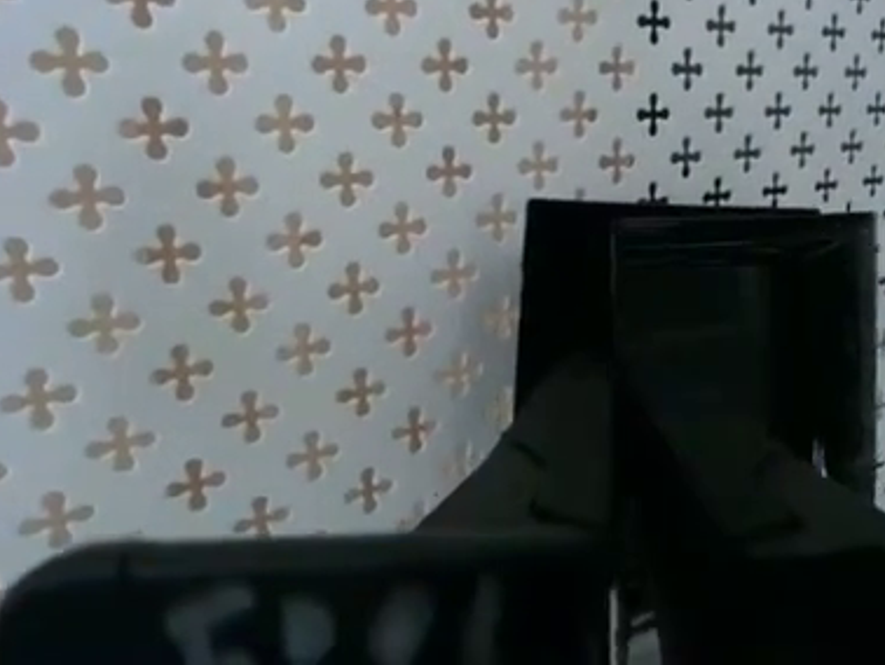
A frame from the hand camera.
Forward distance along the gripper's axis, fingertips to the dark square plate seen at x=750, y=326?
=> That'd be 2.1 cm.
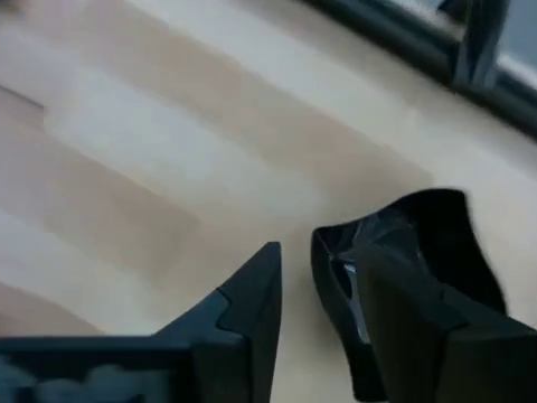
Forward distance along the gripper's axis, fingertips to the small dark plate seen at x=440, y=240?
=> That'd be 6.7 cm.
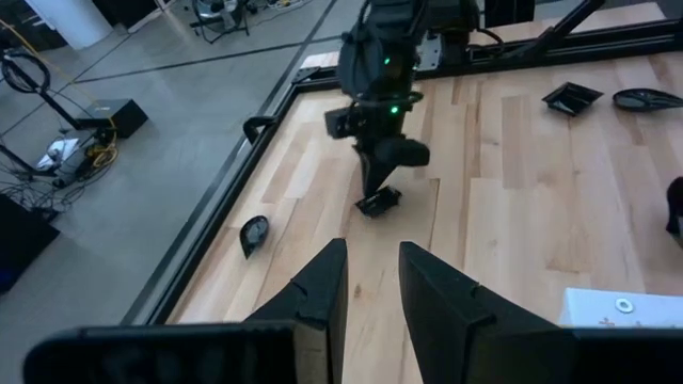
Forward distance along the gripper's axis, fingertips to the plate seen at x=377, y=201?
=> That'd be 37.9 cm.
